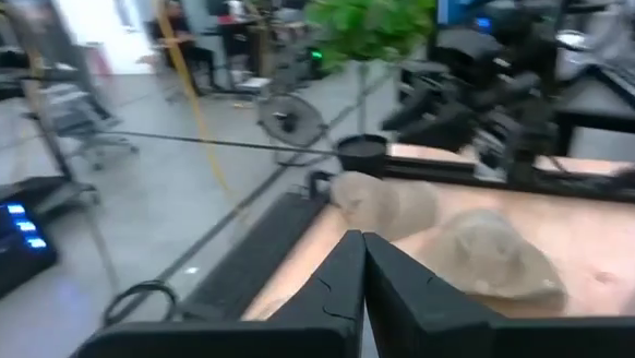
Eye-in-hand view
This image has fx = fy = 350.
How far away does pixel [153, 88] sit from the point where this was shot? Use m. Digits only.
5.805
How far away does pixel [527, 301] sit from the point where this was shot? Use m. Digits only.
0.472
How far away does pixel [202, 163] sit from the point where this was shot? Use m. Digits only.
3.211
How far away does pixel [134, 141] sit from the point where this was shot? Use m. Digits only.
3.955
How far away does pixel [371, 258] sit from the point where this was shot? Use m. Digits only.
0.086
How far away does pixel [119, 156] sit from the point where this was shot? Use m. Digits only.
3.580
